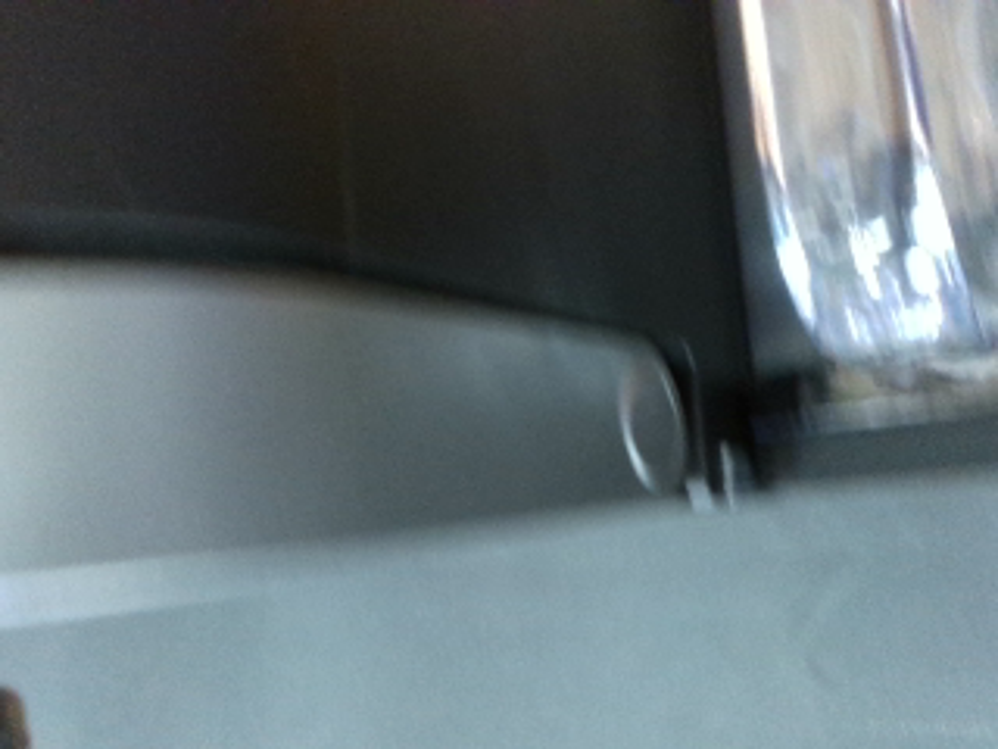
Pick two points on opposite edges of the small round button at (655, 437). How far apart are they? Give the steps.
Real size ≈ 2.8 cm
Edges: (635, 356), (670, 495)
Size in pixels = √((670 - 635)² + (495 - 356)²) = 143 px
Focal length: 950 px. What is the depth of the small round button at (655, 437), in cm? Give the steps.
Distance from the camera = focal length × real size / size in pixels = 950 × 2.8 / 143 = 18.6 cm
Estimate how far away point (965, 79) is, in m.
0.162
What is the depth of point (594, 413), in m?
0.159
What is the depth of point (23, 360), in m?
0.091
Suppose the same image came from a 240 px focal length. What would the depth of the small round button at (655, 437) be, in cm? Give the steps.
Distance from the camera = focal length × real size / size in pixels = 240 × 2.8 / 143 = 4.7 cm
